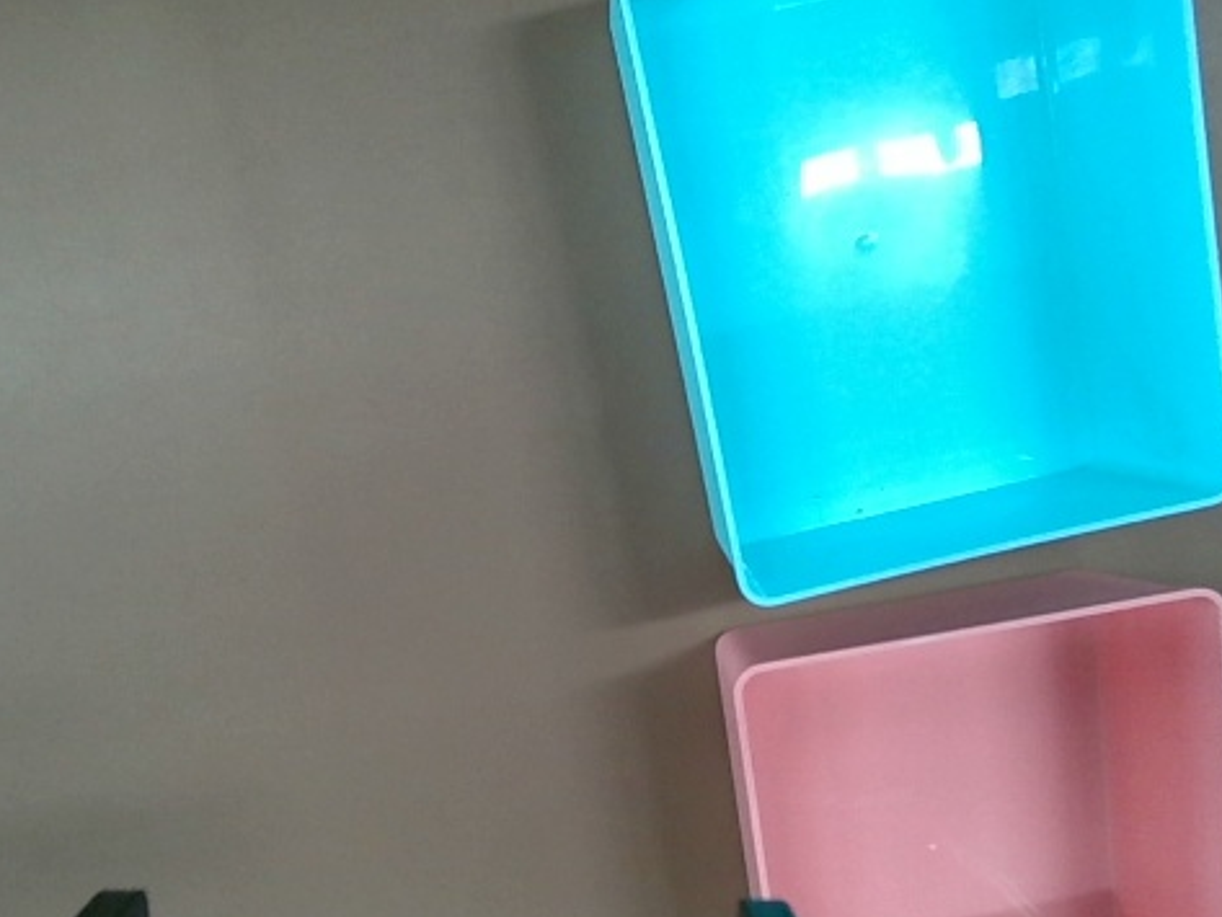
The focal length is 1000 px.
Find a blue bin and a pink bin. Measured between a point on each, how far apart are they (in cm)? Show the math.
Blue bin: at (921, 145), depth ≈ 53.4 cm
Pink bin: at (985, 773), depth ≈ 59.4 cm
Gap in the image plane ≈ 35.6 cm
Depth gap = 59.4 - 53.4 = 6.0 cm
Distance = √(gap in the image plane² + depth gap²) = √(35.6² + 6.0²) = 36.1 cm
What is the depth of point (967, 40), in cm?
52.4
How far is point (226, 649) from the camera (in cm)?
57.9
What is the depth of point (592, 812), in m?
0.596
